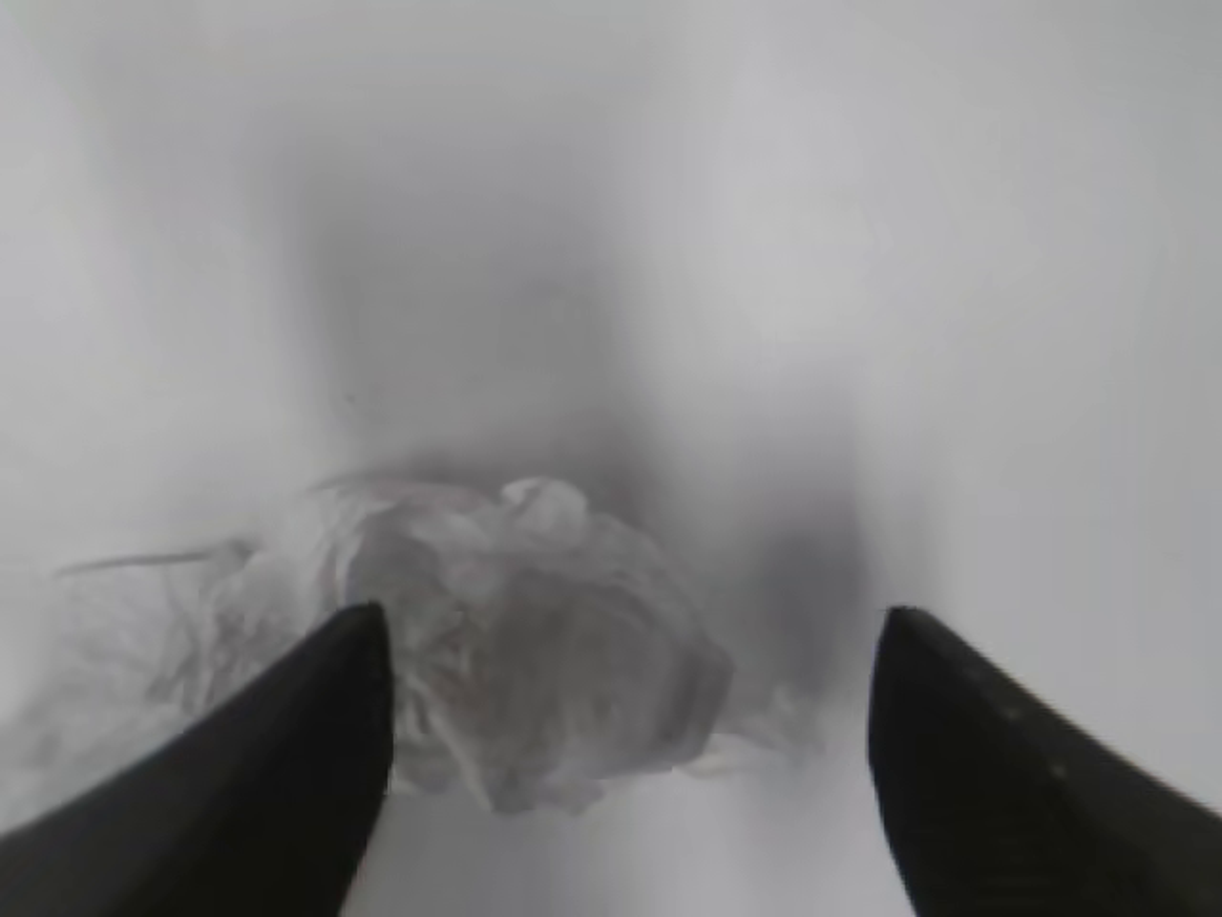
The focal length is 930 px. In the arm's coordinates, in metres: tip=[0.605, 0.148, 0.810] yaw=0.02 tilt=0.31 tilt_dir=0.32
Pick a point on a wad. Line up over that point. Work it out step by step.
Wad: pixel (518, 652)
Spot straight below the gripper: (575, 586)
Error right in the picture ≈ -0.008 m
Error up in the picture ≈ -0.010 m
Picture right, in the arm's axes = (cos(yaw), sin(yaw)) = (cos(0.02), sin(0.02)) = (1.000, 0.020)
Picture up, in the arm's axes = (-sin(yaw), cos(yaw)) = (-0.020, 1.000)
Move = error right × picture right + error up × picture up = -0.008 × (1.000, 0.020) + (-0.010) × (-0.020, 1.000) = (-0.008, -0.010) m
Target = tip + move = (0.605, 0.148) + (-0.008, -0.010) = (0.597, 0.138) m
Distance to move = √((-0.008)² + (-0.010)²) = 0.013 m
Lined up to begin with (within 0.02 m)? 0.013 < 0.02, so yes
